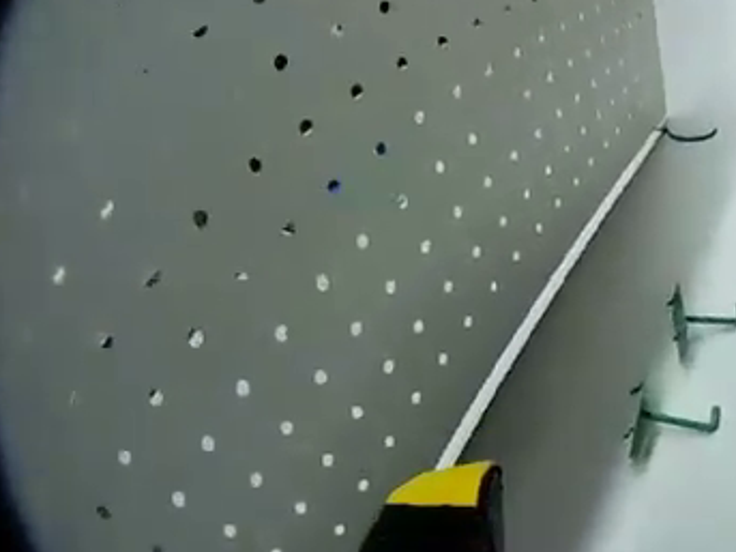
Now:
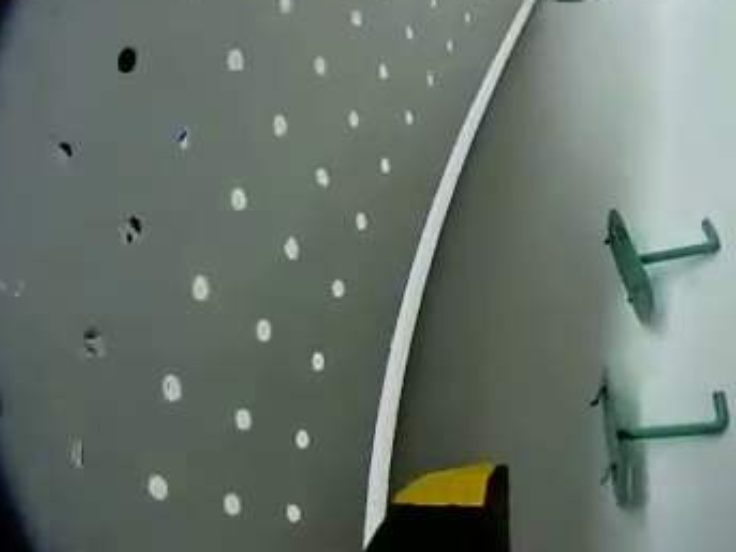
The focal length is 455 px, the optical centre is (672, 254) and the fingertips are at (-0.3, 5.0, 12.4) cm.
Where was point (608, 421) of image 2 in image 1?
[639, 403]
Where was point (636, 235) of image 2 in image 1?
[687, 303]
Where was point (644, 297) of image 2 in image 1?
[683, 341]
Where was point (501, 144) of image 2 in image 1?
[602, 253]
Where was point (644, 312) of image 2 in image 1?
[682, 350]
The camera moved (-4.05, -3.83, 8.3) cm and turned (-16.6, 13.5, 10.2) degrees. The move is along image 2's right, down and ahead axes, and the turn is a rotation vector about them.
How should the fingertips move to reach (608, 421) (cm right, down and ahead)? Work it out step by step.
Same point in image 1: (639, 403)
Lens distortion: small
Corrected for the turn = (639, 403) rotated by (16.6, -13.5, -10.2) degrees = (547, 282)
Parallax in y = 282 - 421 = -139 px
Pixels from centre = 282 - 254 = 28 px
Depth = (focal length * move down - pixels from centre * move ahead) / parallax = (455 * (-3.83) - 28 * 8.3) / (-139) = (-1742.65 - 232.4) / (-139) = -1975.05 / (-139) = 14.2 cm
Right of the camera ≈ -2.1 cm
Down from the camera ≈ 5.5 cm
From the fingertips = (right, down, depth) - fingertips = (-2.1, 5.5, 14.2) - (-0.3, 5.0, 12.4) = (-1.8, 0.5, 1.8) cm
Would the fingertips close on that exact spot? no
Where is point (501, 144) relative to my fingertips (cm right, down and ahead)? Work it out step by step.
Same point in image 1: (602, 253)
Lens distortion: too large to triangulate
Estimated depth ≈ 21.7 cm
Right of the camera ≈ -8.8 cm
Down from the camera ≈ -5.6 cm
From the fingertips = (right, down, depth) - fingertips = (-8.8, -5.6, 21.7) - (-0.3, 5.0, 12.4) = (-8.5, -10.6, 9.3) cm
Would the fingertips close on that exact spot? no
